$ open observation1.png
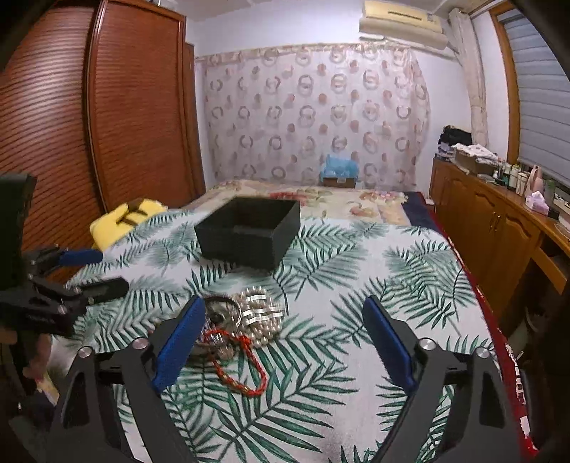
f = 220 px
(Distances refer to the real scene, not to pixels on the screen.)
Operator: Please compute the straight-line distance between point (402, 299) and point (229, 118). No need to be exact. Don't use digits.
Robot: Ninety-two inches
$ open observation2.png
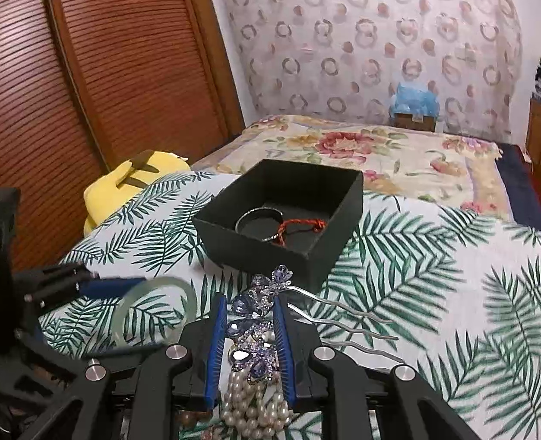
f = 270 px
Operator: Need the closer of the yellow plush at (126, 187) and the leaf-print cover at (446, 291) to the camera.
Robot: The leaf-print cover
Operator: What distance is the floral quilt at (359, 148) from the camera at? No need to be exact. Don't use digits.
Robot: Forty-three inches
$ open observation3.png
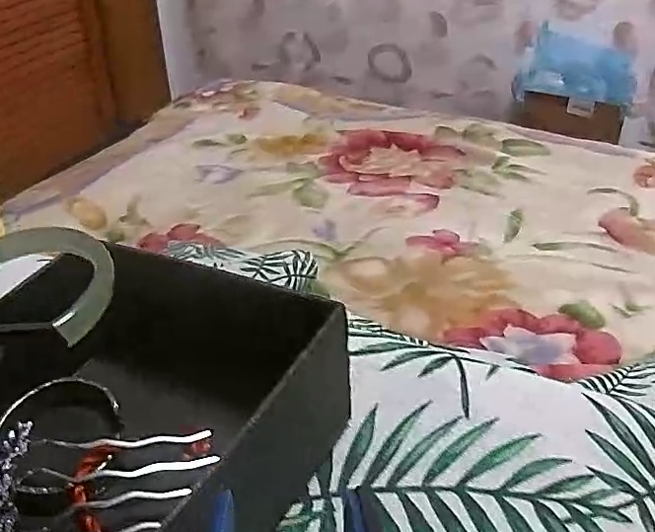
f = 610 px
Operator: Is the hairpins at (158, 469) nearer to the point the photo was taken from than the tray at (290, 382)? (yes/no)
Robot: No
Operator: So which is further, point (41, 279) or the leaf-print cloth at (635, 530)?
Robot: Point (41, 279)
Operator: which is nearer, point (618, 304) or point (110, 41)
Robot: Point (618, 304)
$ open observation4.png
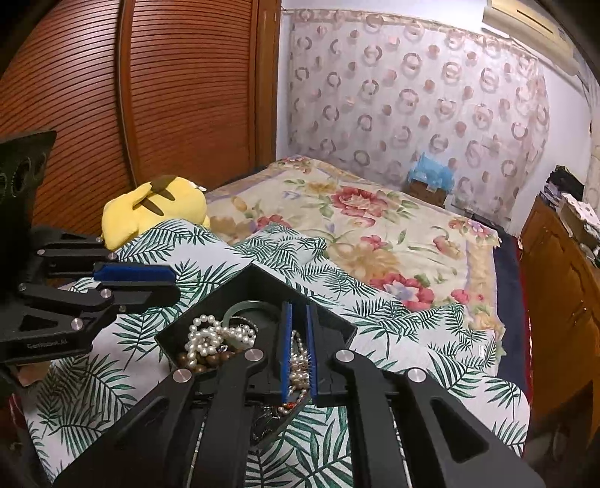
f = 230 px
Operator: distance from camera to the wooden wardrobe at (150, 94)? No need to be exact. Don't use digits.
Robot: Twenty-three inches
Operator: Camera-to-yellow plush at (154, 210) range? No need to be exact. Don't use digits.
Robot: Twenty-three inches
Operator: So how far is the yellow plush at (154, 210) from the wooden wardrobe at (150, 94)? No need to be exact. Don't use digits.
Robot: Nineteen inches
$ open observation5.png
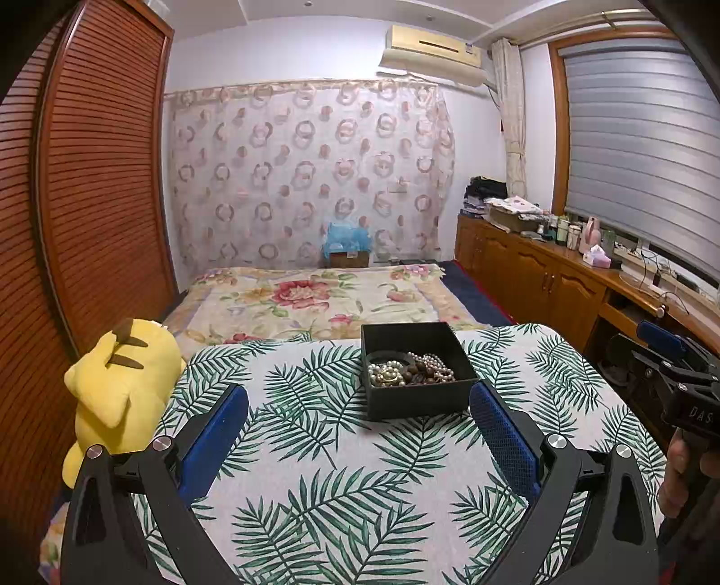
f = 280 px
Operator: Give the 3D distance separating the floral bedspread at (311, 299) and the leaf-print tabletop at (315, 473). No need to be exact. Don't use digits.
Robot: Thirty-nine inches
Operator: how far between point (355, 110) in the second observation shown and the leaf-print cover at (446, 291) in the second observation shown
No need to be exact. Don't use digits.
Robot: Seventy-nine inches
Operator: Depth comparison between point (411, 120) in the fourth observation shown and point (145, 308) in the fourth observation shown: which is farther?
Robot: Point (411, 120) in the fourth observation shown
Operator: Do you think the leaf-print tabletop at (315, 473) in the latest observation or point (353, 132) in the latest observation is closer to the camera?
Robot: The leaf-print tabletop at (315, 473) in the latest observation
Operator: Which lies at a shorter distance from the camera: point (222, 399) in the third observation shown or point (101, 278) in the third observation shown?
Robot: Point (101, 278) in the third observation shown
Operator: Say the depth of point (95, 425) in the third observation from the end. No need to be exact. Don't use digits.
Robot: Nine inches
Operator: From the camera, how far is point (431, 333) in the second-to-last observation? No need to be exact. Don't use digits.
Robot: Eighteen inches
